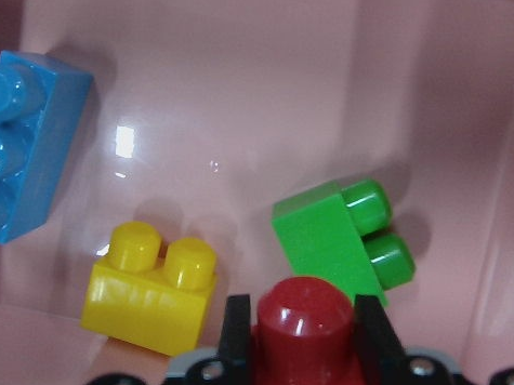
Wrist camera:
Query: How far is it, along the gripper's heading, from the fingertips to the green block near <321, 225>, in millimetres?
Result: Measured along the approach axis, the fingertips are short of the green block near <321, 225> by 89 mm.
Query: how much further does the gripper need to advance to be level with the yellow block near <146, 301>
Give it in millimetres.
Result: Projected onto the approach axis, the distance from the fingertips to the yellow block near <146, 301> comes to 100 mm.
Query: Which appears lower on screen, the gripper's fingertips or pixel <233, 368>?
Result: In the photo, pixel <233, 368> appears lower than the gripper's fingertips.
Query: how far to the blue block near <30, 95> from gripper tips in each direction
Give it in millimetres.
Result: From the current fingertip position, the blue block near <30, 95> is reached by moving 122 mm to the left, 72 mm up and 83 mm forward.
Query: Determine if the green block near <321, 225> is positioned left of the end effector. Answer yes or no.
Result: no
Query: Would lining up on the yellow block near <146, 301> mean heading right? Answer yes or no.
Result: no
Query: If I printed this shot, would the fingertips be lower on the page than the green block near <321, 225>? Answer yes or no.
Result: Yes.
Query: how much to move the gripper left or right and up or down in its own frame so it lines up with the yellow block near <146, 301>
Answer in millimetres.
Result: To line the gripper up with the yellow block near <146, 301> in its own frame, it should move 74 mm to the left and 36 mm down.
